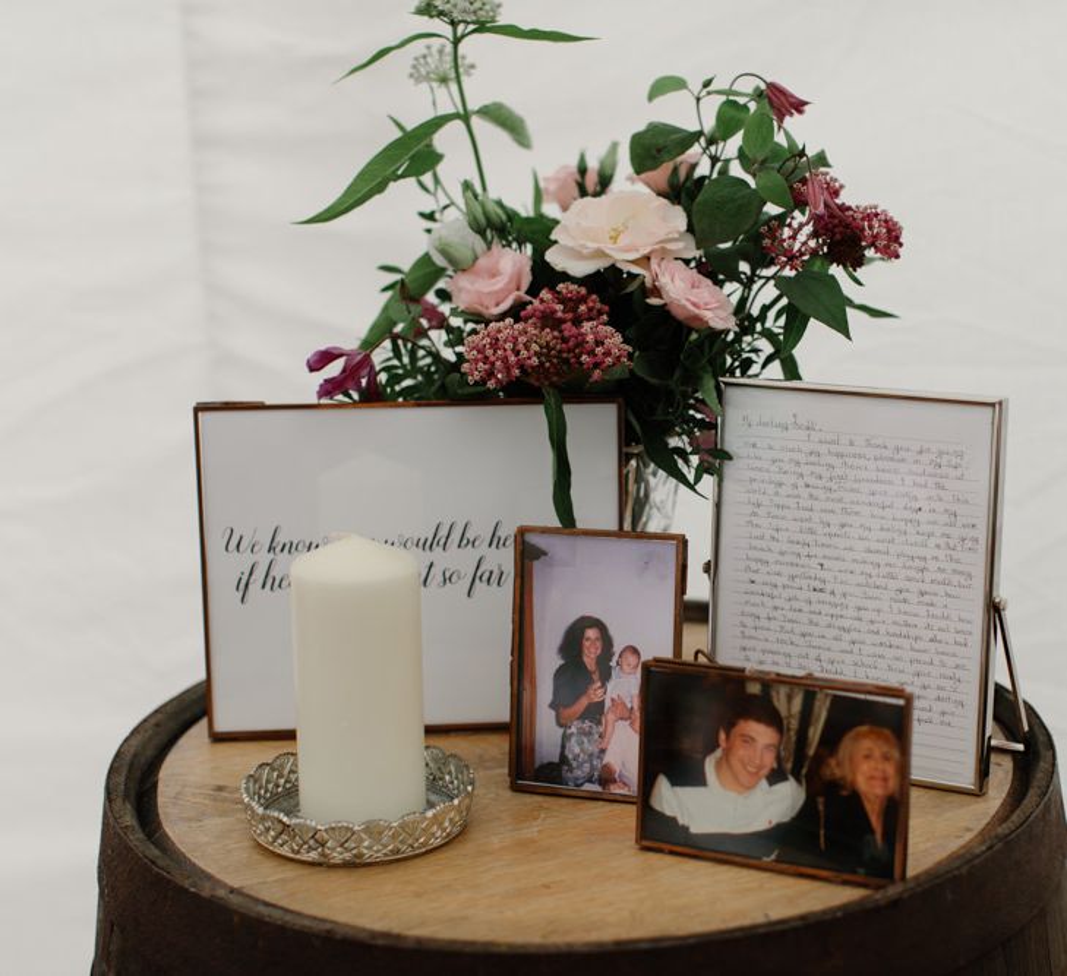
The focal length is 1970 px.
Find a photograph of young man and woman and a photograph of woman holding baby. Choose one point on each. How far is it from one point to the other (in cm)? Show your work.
Photograph of young man and woman: at (775, 771), depth ~ 103.2 cm
Photograph of woman holding baby: at (587, 653), depth ~ 115.2 cm
Offset across the image ~ 10.8 cm
Depth offset = 115.2 - 103.2 = 12.0 cm
Total distance = sqrt(offset across the image**2 + depth offset**2) = sqrt(10.8**2 + 12.0**2) = 16.1 cm
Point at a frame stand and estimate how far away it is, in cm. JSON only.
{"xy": [1012, 676], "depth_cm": 117.0}
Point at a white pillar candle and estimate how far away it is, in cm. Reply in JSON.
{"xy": [357, 682], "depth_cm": 105.3}
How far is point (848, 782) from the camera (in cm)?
101.7
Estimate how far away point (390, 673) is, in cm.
105.8
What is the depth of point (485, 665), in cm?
125.5
